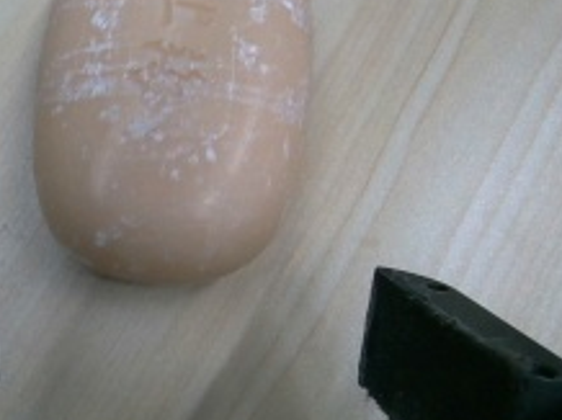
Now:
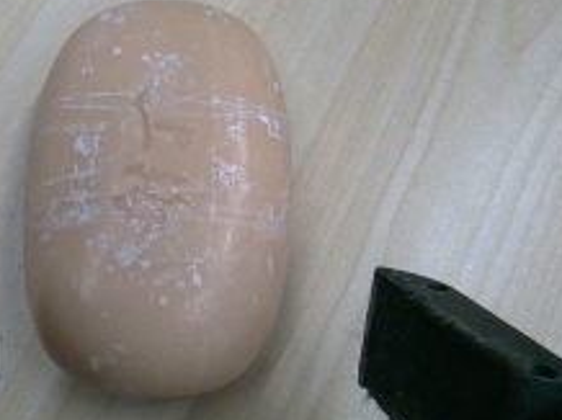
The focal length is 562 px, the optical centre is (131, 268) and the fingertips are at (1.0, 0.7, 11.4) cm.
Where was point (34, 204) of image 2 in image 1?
[47, 80]
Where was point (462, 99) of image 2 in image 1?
[491, 15]
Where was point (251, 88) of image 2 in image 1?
out of view
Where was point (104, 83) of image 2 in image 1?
out of view
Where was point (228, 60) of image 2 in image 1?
out of view
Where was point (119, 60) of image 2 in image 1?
out of view
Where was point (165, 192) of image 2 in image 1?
[183, 68]
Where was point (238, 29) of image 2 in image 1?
out of view
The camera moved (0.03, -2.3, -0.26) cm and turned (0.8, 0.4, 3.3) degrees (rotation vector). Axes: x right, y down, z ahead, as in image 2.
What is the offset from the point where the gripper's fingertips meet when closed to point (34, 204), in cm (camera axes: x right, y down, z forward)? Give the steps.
Same point in image 1: (47, 80)
Lens distortion: small
Without the rotation = (47, 80) rotated by (-0.8, -0.4, -3.3) degrees = (33, 94)
Shift in y = 94 − 204 = -110 px
Pixels from centre = 94 − 268 = -174 px
Depth = (focal length × move down − pixels from centre × move ahead) ÷ shift = (562 × (-2.3) − (-174) × (-0.26)) ÷ (-110) = (-1292.6 − 45.24) ÷ (-110) = -1337.84 ÷ (-110) = 12.2 cm
Right of the camera = (x − centre x) × depth ÷ focal length = (34 − 131) × 12.2 ÷ 562 = -2.1 cm
Down from the camera = (y − centre y) × depth ÷ focal length = (204 − 268) × 12.2 ÷ 562 = -1.4 cm
Offset = (right, down, depth) − fingertips = (-2.1, -1.4, 12.2) − (1.0, 0.7, 11.4) = (-3.1, -2.1, 0.8) cm
Between the fingers? maybe
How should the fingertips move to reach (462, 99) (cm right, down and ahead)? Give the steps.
Same point in image 1: (491, 15)
Lens distortion: small
Without the rotation = (491, 15) rotated by (-0.8, -0.4, -3.3) degrees = (468, 6)
Shift in y = 6 − 99 = -93 px
Pixels from centre = 6 − 268 = -262 px
Depth = (focal length × move down − pixels from centre × move ahead) ÷ shift = (562 × (-2.3) − (-262) × (-0.26)) ÷ (-93) = (-1292.6 − 68.12) ÷ (-93) = -1360.72 ÷ (-93) = 14.6 cm
Right of the camera = (x − centre x) × depth ÷ focal length = (462 − 131) × 14.6 ÷ 562 = 8.6 cm
Down from the camera = (y − centre y) × depth ÷ focal length = (99 − 268) × 14.6 ÷ 562 = -4.4 cm
Offset = (right, down, depth) − fingertips = (8.6, -4.4, 14.6) − (1.0, 0.7, 11.4) = (7.6, -5.1, 3.2) cm
Between the fingers? no
